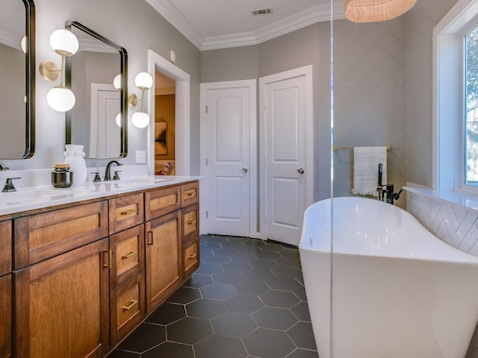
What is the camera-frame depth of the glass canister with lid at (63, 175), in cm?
142.5
